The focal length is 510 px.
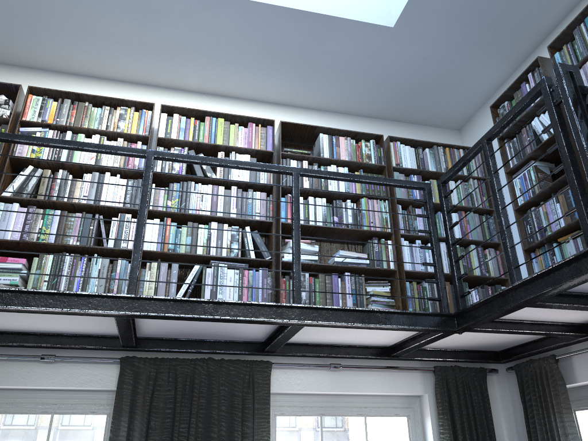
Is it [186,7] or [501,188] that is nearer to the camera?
[501,188]

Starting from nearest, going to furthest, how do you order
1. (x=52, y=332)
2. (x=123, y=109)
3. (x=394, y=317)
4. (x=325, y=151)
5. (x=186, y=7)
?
1. (x=394, y=317)
2. (x=52, y=332)
3. (x=186, y=7)
4. (x=123, y=109)
5. (x=325, y=151)

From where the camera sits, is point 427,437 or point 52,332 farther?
point 427,437

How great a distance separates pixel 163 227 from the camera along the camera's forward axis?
3.34 meters

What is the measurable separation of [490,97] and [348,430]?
114 inches

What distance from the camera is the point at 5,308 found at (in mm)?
2280

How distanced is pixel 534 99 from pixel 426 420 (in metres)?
2.31

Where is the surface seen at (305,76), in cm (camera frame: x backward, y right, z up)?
(-405, 9, 99)

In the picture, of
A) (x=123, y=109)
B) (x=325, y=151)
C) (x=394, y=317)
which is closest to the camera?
(x=394, y=317)

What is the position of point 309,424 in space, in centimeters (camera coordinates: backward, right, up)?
(-341, 10, -150)

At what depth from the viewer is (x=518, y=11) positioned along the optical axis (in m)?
3.49

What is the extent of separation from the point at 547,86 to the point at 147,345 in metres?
2.66

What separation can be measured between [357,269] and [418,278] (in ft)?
1.71

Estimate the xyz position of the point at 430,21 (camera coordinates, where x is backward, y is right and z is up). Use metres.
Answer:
(-3.56, 0.95, 1.25)

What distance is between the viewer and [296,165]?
3831mm

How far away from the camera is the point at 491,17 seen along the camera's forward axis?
3.53 meters

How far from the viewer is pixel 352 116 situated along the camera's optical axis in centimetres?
451

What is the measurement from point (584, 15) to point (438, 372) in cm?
246

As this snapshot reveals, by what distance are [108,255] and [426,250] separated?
7.32ft

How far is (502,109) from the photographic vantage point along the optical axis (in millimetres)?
3680

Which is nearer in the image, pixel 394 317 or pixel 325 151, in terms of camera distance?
pixel 394 317

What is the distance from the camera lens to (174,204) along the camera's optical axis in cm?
344

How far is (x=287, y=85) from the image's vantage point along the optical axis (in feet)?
13.6
